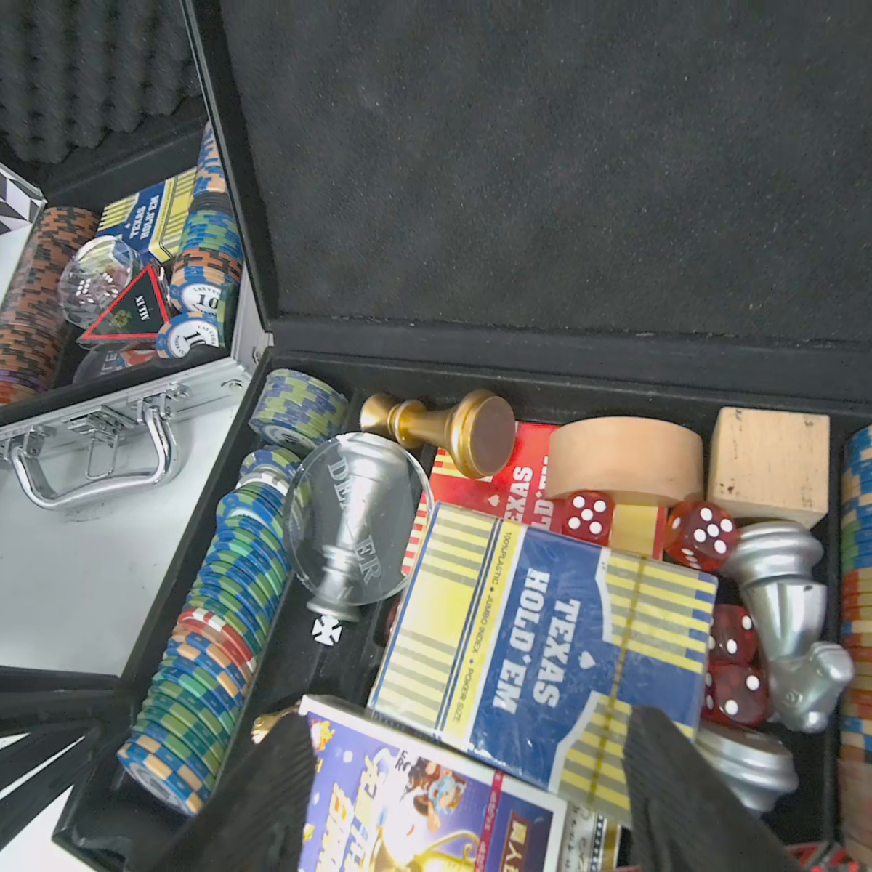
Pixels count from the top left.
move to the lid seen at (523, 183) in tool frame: 3 centimeters to the right; 9 centimeters up; 14 centimeters forward
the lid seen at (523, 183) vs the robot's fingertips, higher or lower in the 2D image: higher
